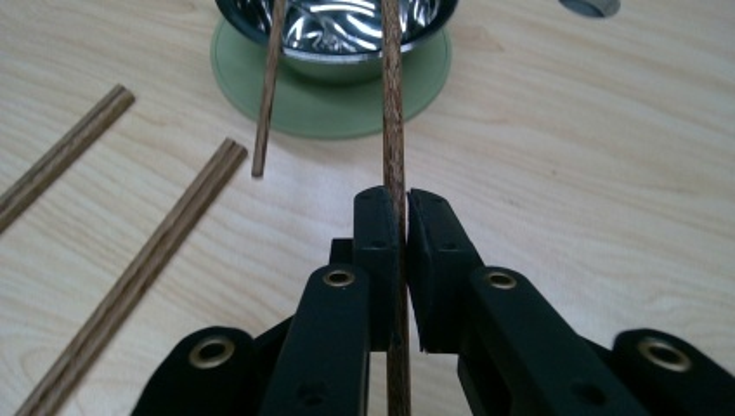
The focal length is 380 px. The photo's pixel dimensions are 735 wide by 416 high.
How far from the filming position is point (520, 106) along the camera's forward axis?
239 mm

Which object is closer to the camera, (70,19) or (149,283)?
(149,283)

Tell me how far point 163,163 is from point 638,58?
1.052 ft

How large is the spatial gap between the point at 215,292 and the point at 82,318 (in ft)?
0.199

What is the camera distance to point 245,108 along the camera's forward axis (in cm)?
22.6

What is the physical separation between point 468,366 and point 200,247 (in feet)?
0.513

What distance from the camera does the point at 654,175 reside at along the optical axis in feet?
0.717

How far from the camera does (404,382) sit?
88 millimetres

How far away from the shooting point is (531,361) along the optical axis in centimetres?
5.3

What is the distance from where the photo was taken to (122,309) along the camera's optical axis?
17.1 centimetres

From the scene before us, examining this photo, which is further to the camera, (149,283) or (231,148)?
(231,148)

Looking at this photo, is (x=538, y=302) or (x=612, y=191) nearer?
(x=538, y=302)

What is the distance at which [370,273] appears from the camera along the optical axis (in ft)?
0.254

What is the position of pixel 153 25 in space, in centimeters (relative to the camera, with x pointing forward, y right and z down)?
(26.2, -14.9, -12.8)

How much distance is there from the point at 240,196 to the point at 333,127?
2.62 inches

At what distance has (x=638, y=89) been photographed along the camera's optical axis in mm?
250

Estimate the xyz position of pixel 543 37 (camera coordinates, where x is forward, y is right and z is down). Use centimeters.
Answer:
(27.0, 12.7, -12.3)

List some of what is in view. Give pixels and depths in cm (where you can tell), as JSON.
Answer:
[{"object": "brown chopstick", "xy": [392, 104]}, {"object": "green coaster", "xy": [330, 108], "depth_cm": 22.7}, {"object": "round grey grommet", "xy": [588, 6]}, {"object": "steel bowl", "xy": [338, 30], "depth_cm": 24.9}]
